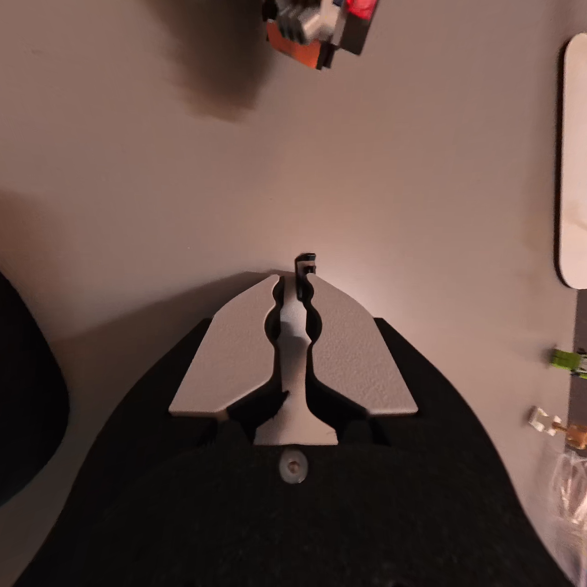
Input: Check if the spot at pixel (430, 168) is closer to camera than the spot at pixel (208, 371).
Output: no
Input: Check which of the spot at pixel (150, 130) and the spot at pixel (377, 142) is farther from the camera.
Output: The more distant is the spot at pixel (377, 142).
Input: Seen from the camera, which is farther off, the spot at pixel (114, 68) or the spot at pixel (518, 34)?
Output: The spot at pixel (518, 34) is the farther one.
Input: What's the distance to the spot at pixel (469, 146) from the camera position?
Output: It's 7 inches away.
